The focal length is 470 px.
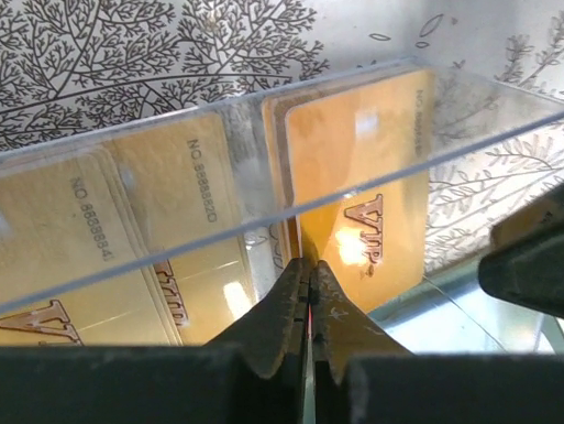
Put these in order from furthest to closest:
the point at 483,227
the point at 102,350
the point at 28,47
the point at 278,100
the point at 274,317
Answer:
the point at 483,227, the point at 278,100, the point at 28,47, the point at 274,317, the point at 102,350

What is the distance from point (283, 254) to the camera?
15.4 cm

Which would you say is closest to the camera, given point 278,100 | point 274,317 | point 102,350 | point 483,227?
point 102,350

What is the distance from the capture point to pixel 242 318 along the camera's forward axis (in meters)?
0.096

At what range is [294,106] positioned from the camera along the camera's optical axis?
0.140 metres

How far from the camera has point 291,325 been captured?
0.298 ft

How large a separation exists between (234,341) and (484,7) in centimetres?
13.2

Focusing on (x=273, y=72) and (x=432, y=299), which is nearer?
(x=273, y=72)

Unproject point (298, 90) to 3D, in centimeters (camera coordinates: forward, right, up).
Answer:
(14.2, 0.5, 3.6)

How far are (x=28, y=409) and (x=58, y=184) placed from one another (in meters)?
0.104

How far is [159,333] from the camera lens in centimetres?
14.6

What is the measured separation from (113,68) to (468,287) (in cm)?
16.7

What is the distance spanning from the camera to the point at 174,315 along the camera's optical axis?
14.6cm

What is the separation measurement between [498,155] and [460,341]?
0.090 m

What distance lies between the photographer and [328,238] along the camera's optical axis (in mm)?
150

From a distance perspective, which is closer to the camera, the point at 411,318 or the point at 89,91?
the point at 89,91

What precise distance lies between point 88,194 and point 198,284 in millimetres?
42

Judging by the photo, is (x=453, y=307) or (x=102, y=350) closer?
(x=102, y=350)

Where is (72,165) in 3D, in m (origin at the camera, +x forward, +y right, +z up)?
(0.129, -0.055, 0.012)

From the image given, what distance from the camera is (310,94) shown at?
14.2 cm

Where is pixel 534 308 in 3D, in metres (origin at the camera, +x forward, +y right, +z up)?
(0.127, 0.071, -0.027)

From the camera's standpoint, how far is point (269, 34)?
134 millimetres

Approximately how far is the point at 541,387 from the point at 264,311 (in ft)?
0.238
